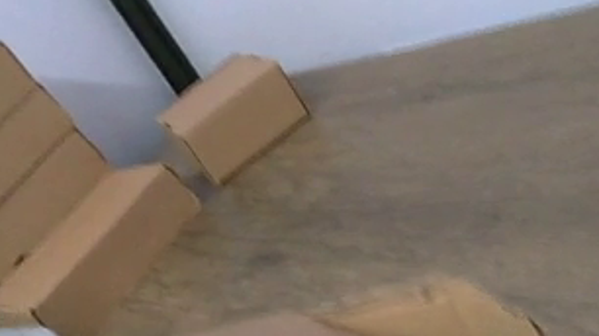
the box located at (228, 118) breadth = 11 cm
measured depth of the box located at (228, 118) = 69 cm
